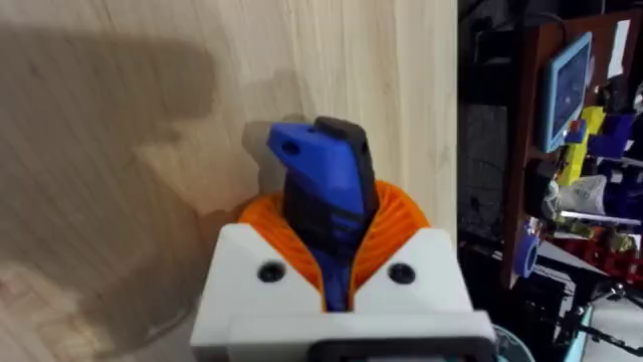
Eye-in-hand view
The distance from the camera to the spot at (40, 312) is 12.8 cm.
The camera depth at the spot at (392, 222) is 15.7 cm.
The camera depth at the spot at (416, 232) is 15.3 cm.
Relative to the camera, the spot at (192, 62) sits at a depth of 14.9 cm.
Checking the spot at (527, 100) against the spot at (309, 328), the farther from the camera turns out to be the spot at (527, 100).
